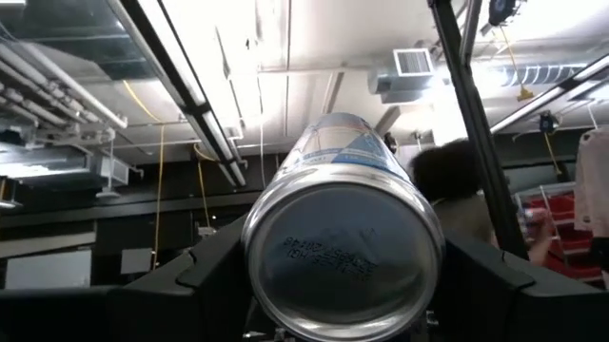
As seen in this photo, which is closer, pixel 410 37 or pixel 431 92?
pixel 410 37

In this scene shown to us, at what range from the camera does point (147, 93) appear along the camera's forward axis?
113.72 inches

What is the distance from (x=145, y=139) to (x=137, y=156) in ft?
1.590

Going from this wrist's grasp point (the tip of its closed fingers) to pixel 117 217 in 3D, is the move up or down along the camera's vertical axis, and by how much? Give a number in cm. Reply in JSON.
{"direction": "down", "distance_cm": 51.2}

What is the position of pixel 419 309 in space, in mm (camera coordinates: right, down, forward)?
(29, 36, 80)

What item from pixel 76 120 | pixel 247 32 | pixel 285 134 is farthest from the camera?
pixel 285 134

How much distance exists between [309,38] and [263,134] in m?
1.510

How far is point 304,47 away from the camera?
235.9 centimetres

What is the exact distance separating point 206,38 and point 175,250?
2.615 m

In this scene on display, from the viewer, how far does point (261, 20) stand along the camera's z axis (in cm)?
204.2

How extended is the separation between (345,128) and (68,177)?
14.554 feet

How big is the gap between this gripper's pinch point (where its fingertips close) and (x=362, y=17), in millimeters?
2366

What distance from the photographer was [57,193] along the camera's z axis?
3819 mm

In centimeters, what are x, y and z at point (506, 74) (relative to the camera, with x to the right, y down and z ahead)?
(163.8, -82.3, 251.0)

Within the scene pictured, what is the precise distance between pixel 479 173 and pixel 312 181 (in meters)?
0.587

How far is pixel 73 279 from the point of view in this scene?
339.3cm

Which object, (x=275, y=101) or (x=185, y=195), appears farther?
(x=185, y=195)

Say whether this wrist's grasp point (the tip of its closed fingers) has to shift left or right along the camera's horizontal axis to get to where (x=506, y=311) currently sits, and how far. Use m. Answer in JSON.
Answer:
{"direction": "right", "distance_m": 0.030}

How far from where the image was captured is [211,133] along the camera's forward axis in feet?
8.197

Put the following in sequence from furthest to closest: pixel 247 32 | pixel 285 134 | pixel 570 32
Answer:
pixel 285 134, pixel 570 32, pixel 247 32

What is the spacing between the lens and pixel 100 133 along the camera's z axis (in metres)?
3.128

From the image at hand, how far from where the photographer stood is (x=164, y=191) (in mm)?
3980

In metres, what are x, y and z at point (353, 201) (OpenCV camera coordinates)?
(0.011, 0.007, 0.075)

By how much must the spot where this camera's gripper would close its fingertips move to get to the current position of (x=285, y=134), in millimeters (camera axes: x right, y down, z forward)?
(-275, -503, 3624)

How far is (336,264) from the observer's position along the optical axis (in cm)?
8.0

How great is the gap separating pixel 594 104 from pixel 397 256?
4.599 meters

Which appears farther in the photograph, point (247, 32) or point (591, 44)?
point (591, 44)
